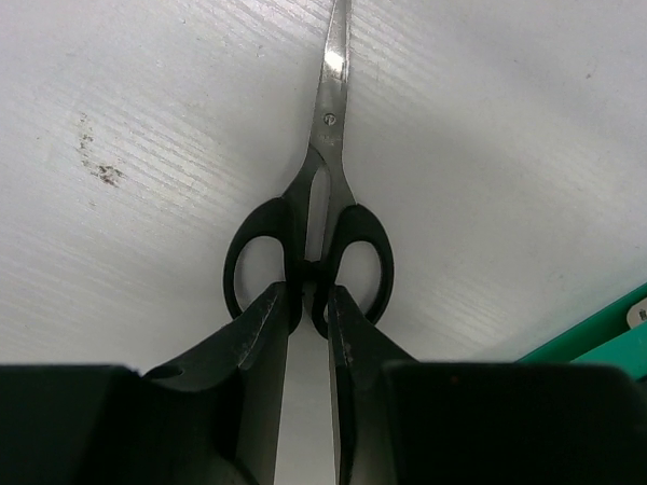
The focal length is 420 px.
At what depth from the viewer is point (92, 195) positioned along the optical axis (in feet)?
0.44

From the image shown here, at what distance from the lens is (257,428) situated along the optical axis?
8.1 centimetres

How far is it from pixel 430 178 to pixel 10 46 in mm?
131

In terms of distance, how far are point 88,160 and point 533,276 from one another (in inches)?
6.24

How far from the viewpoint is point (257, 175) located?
0.446ft

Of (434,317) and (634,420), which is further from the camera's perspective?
(434,317)

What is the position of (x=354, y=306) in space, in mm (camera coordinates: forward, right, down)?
(118, 9, 18)

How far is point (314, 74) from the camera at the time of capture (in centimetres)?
12.7

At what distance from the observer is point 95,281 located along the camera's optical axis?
0.474ft

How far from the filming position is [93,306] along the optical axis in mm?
148

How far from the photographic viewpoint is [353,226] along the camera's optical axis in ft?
0.46

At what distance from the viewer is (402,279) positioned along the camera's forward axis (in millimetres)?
153

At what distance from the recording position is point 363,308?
0.15m

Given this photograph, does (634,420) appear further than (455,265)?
No

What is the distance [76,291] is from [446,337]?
5.37 inches

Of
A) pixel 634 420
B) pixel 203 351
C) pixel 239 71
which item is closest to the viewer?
pixel 634 420

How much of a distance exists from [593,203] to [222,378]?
5.64 inches

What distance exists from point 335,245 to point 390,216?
0.070 feet

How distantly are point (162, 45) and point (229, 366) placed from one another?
0.10 m

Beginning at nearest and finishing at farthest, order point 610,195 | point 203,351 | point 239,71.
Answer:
point 203,351 → point 239,71 → point 610,195

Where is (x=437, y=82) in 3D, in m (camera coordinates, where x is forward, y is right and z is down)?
(0.130, 0.035, -0.050)

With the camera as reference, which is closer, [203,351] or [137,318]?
[203,351]

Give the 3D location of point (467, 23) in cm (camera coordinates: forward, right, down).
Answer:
(12.5, 4.3, -6.6)
